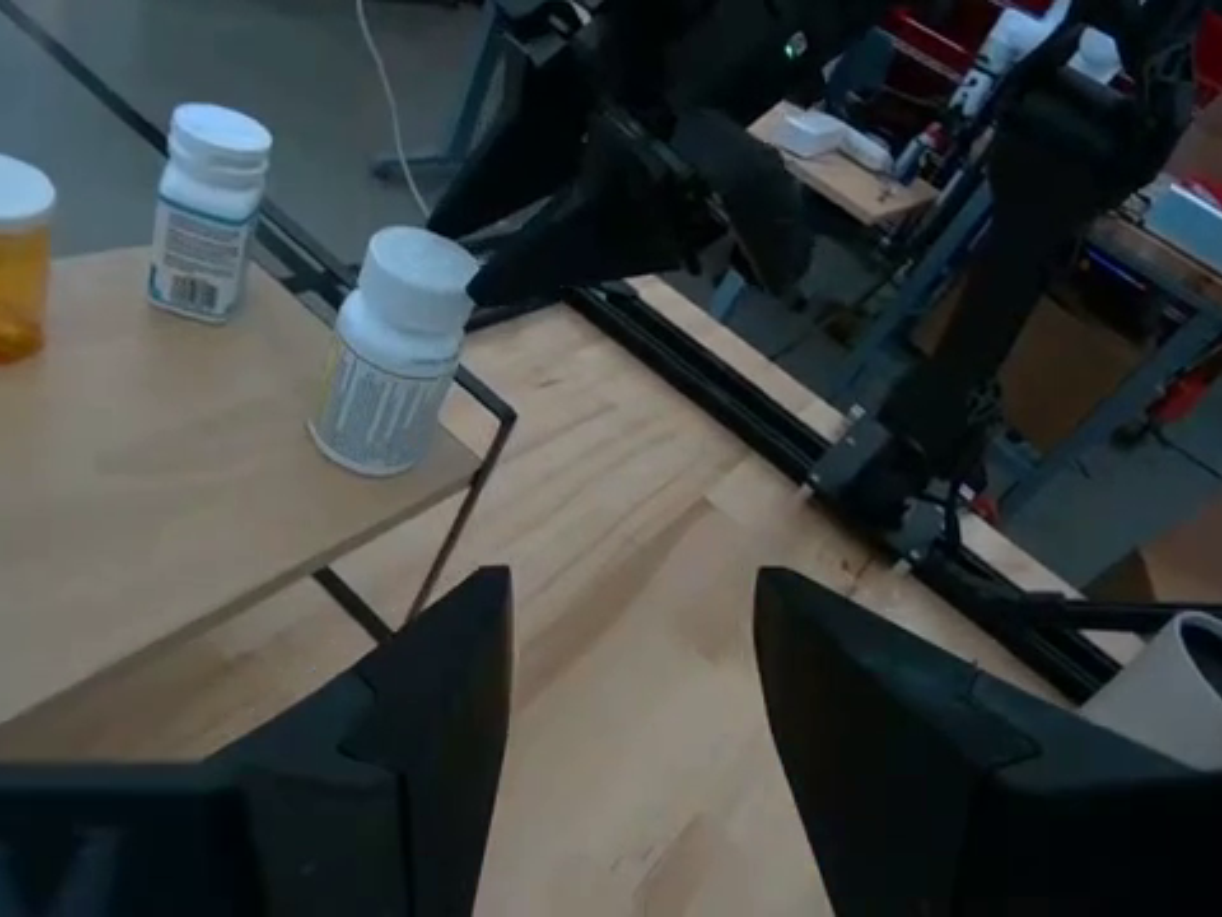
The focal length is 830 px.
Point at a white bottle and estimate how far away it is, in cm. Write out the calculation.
Pixel: (212, 182)
Edge pixels: (188, 315), (226, 110)
Span in pixels = sqrt((226 - 188)^2 + (315 - 110)^2) = 208 px
Physical span ≈ 9.0 cm
Distance from the camera = focal length * physical span / span in pixels = 830 * 9.0 / 208 = 35.9 cm
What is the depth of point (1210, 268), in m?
1.975
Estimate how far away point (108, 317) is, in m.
0.355
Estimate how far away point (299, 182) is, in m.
2.559
